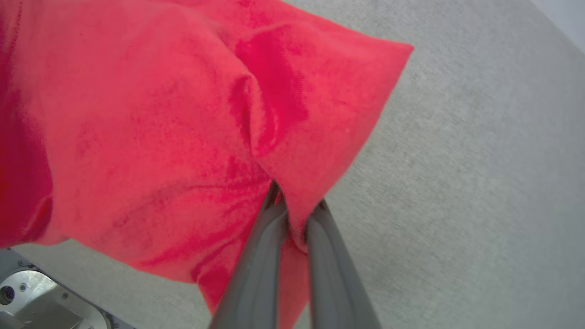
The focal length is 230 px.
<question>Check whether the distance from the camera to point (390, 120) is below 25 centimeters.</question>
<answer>yes</answer>
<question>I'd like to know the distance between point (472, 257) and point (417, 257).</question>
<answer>53 millimeters</answer>
